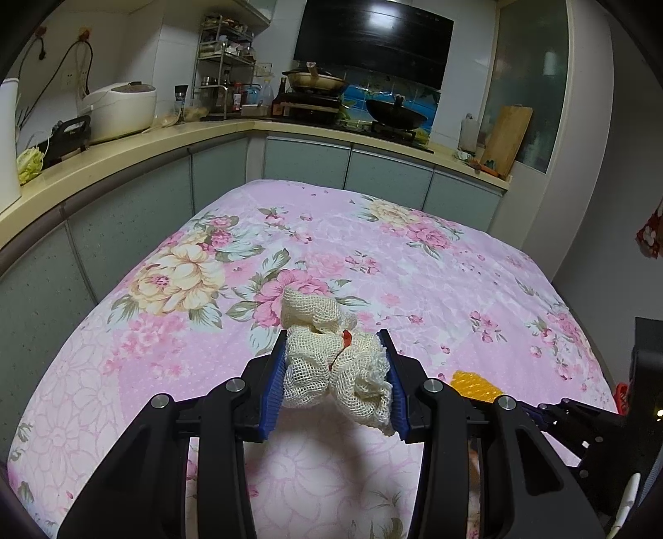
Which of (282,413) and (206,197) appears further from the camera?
(206,197)

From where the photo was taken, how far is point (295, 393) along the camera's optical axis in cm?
9.1

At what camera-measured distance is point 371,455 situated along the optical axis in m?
0.130

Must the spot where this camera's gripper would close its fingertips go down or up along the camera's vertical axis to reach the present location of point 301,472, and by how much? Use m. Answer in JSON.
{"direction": "down", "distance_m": 0.079}

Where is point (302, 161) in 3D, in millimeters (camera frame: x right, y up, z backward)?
(-120, 477, -992)

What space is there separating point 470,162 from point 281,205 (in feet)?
3.551

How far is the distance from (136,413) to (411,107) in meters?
1.686

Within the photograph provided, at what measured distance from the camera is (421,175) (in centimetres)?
97.4

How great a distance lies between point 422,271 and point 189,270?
272mm

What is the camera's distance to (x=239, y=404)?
6.9 centimetres

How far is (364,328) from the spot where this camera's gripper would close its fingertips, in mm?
97

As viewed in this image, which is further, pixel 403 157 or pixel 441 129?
pixel 441 129

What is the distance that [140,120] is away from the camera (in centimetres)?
56.7

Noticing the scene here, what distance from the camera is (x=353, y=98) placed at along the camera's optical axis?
1.251 m

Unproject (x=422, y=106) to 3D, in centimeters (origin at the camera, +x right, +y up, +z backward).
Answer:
(54.6, 101.5, -122.4)

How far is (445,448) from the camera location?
0.049 m

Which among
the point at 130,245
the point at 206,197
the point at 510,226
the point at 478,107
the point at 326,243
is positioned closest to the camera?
the point at 326,243

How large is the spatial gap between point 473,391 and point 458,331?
93mm

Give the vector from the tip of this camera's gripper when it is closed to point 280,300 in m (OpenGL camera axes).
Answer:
(-0.045, 0.012, -0.096)

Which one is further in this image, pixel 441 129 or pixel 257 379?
pixel 441 129

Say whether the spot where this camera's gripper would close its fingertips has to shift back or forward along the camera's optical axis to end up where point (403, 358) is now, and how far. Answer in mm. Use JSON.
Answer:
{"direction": "back", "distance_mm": 39}

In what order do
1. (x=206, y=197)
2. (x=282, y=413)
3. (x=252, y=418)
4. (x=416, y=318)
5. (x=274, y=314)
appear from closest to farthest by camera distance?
(x=252, y=418) → (x=282, y=413) → (x=274, y=314) → (x=416, y=318) → (x=206, y=197)

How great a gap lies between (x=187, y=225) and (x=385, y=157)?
0.875 m

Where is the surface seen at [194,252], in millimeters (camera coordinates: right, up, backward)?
(-153, 26, -257)

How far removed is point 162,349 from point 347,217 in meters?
0.313

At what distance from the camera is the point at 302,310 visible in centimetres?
10.3

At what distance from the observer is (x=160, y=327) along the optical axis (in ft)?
0.574
